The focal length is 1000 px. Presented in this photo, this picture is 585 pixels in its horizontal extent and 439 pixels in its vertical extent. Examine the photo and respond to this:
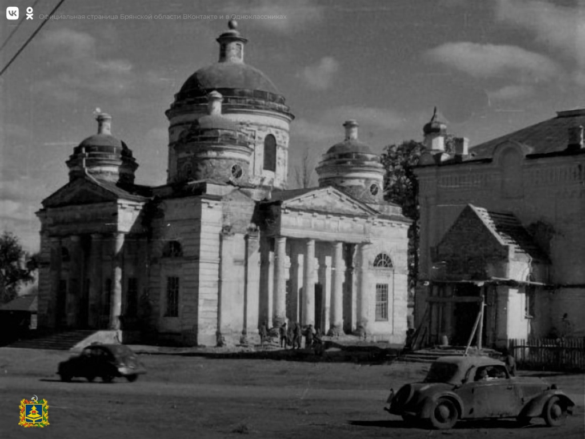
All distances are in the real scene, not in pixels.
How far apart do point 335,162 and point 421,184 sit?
2052 centimetres

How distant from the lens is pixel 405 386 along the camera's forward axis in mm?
17203

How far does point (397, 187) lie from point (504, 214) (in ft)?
73.4

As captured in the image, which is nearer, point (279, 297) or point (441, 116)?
point (441, 116)

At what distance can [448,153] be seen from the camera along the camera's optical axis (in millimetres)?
32562

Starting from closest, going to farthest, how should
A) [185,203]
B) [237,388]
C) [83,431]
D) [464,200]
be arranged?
[83,431]
[237,388]
[464,200]
[185,203]

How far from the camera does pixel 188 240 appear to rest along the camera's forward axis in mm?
42375

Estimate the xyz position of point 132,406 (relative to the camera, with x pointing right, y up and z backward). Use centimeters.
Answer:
(-318, -373, -2000)

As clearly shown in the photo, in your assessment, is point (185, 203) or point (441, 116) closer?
point (441, 116)

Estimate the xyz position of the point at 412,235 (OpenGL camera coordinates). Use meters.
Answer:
(6.42, -0.87, -53.84)

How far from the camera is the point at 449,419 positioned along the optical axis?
16.8 metres

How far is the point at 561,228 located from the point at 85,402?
1575cm

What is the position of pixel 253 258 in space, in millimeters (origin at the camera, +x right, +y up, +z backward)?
(-1713, -1713, -43906)

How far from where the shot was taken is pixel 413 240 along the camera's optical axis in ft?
176

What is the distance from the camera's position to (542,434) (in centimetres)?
1647

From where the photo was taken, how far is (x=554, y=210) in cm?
2980

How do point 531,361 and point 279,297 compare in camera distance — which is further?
point 279,297

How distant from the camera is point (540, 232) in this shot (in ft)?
98.9

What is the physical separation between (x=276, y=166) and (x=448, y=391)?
34206 mm

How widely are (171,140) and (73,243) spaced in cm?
830

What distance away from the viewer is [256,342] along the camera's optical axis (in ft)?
142

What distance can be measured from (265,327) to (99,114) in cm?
1539

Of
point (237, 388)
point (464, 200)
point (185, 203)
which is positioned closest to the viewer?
point (237, 388)
